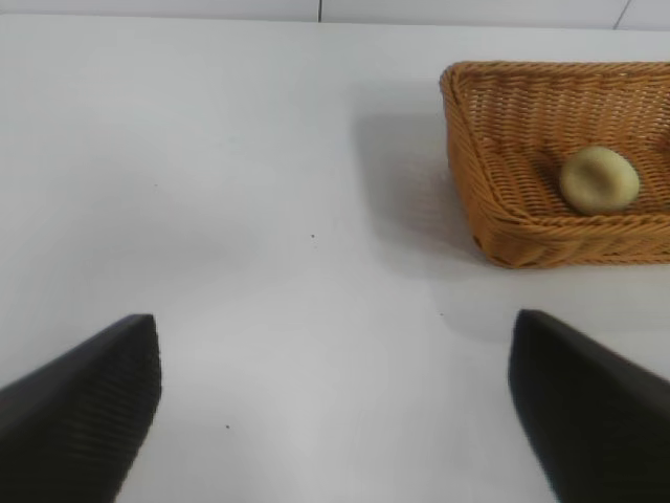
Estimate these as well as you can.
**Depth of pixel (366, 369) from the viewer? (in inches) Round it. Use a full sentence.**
The camera is separated from pixel (366, 369) by 15 inches.

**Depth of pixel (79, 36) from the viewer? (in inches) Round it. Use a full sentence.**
The camera is separated from pixel (79, 36) by 24 inches.

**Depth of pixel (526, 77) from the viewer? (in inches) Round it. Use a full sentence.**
The camera is separated from pixel (526, 77) by 19 inches.

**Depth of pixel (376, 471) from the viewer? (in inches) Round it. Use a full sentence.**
The camera is separated from pixel (376, 471) by 13 inches.

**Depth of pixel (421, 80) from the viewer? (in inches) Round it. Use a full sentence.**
The camera is separated from pixel (421, 80) by 24 inches.

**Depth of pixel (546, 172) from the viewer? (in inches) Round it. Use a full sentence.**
The camera is separated from pixel (546, 172) by 20 inches.

